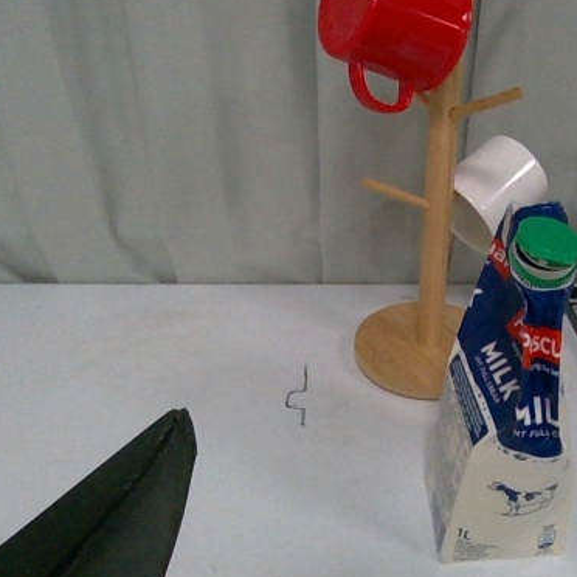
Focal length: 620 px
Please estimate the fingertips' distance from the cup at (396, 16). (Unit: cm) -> 29.6
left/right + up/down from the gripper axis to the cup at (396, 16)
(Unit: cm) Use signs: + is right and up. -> (0.1, 2.7)
